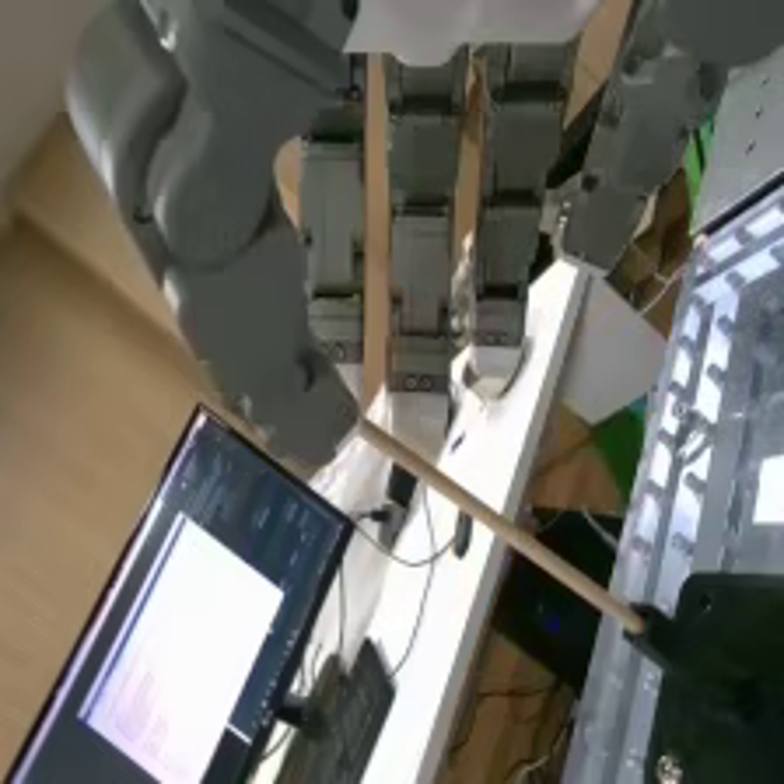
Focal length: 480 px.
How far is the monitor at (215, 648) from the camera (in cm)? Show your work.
True size ≈ 32.4 cm
Edges: (106, 593), (290, 687)
Apparent size = sqrt((290 - 106)^2 + (687 - 593)^2) = 207 px
Distance = focal length * true size / apparent size = 480 * 32.4 / 207 = 75.1 cm
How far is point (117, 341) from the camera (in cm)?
239.3
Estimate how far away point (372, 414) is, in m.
1.004
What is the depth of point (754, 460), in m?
0.219
